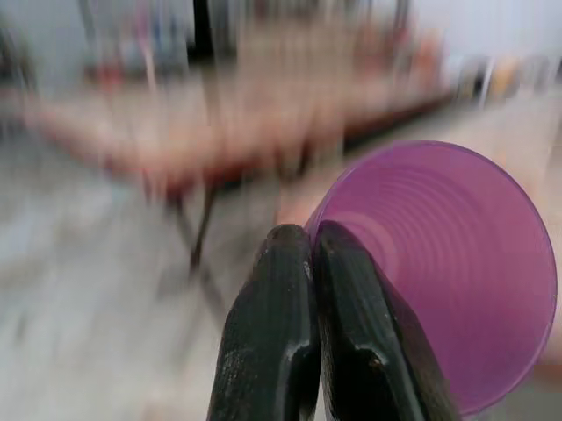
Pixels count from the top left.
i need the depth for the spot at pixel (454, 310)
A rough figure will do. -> 0.12 m
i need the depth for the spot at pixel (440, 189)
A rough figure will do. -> 0.12 m
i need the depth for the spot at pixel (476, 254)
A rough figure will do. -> 0.12 m
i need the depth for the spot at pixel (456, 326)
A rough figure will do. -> 0.12 m
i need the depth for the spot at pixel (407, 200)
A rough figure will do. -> 0.13 m
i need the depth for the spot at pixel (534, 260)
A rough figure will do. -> 0.10 m
